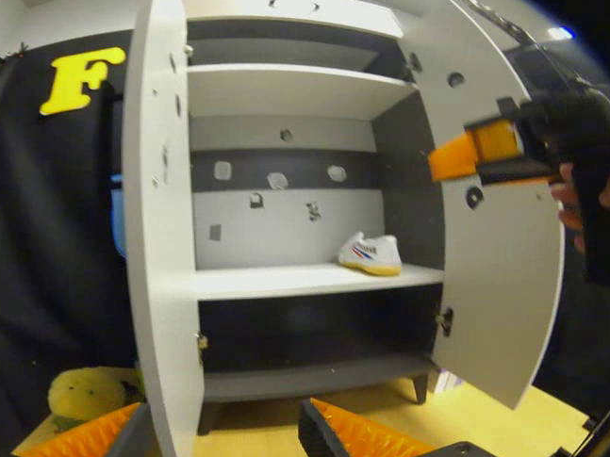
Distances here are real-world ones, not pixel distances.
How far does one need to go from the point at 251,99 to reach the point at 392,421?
0.852 meters

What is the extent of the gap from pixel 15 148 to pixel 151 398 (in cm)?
100.9

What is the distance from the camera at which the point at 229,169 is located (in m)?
0.717

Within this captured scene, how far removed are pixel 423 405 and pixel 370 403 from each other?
0.434ft

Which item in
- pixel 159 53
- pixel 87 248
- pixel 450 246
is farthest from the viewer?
pixel 87 248

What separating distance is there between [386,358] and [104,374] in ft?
2.061

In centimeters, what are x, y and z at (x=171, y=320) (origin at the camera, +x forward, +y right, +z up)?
(25.0, -12.4, -9.9)

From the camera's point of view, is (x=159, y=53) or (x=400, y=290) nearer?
(x=159, y=53)

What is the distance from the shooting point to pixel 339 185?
79.4 centimetres

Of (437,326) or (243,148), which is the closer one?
(437,326)

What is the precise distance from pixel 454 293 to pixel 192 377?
0.479 m

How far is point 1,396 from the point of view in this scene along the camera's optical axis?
1.414 feet

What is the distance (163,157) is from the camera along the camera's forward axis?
0.842ft

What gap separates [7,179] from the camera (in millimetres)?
585

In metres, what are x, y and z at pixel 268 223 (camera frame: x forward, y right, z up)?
(0.740, -0.090, 0.013)

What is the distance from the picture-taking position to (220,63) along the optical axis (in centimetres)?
68.8

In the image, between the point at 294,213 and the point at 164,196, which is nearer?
the point at 164,196

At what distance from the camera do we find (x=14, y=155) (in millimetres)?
598

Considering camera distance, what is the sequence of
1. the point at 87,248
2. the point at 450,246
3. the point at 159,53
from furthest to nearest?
the point at 87,248 → the point at 450,246 → the point at 159,53

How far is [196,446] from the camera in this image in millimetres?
389

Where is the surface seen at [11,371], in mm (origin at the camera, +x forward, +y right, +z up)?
(503, -901, -507)

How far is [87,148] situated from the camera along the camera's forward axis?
28.35 inches

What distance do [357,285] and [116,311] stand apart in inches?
27.71
